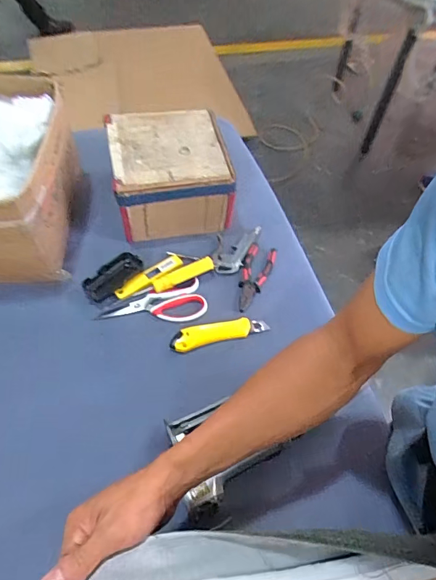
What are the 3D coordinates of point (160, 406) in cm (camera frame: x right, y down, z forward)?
(-9.1, 18.5, 62.3)

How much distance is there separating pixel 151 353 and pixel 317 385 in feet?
1.056

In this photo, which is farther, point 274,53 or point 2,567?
point 274,53

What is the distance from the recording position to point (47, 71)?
2224 mm

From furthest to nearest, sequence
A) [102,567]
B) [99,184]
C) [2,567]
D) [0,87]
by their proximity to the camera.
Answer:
[99,184] → [0,87] → [2,567] → [102,567]

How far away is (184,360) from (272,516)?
257 millimetres

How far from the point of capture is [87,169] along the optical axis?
32.78 inches

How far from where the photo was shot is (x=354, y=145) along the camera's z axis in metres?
2.143

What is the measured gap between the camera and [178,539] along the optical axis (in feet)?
1.105

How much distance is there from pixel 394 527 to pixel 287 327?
32.6 centimetres

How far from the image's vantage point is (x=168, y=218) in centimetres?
74.3

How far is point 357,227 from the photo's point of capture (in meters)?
1.891

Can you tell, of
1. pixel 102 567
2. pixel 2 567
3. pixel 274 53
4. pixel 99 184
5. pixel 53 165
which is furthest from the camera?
pixel 274 53

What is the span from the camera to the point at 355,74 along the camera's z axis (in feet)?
7.316

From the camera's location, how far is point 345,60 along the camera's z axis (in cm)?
225.8

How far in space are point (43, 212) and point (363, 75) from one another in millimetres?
2083

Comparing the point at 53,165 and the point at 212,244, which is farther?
the point at 212,244

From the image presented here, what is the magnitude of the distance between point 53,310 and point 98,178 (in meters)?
0.325

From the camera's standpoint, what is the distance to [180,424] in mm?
558

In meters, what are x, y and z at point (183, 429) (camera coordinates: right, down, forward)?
(-0.049, 0.198, 0.555)

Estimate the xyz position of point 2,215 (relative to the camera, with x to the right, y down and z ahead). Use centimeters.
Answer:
(-30.1, -10.5, 55.6)

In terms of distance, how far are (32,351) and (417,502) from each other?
579 millimetres

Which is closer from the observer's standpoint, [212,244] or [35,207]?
[35,207]
